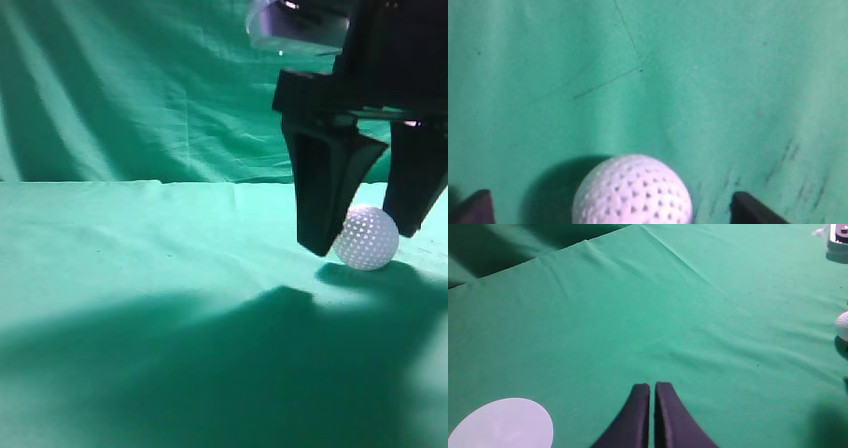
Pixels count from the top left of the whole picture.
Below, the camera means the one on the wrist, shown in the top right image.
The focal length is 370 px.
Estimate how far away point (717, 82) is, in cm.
14.9
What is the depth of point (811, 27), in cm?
14.7
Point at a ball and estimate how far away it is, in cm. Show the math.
Pixel: (632, 216)
Edge pixels: (572, 217), (692, 217)
Span in the image = 692 - 572 = 120 px
True span ≈ 3.9 cm
Depth = focal length × true span / span in the image = 370 × 3.9 / 120 = 12.0 cm
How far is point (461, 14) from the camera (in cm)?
14.5
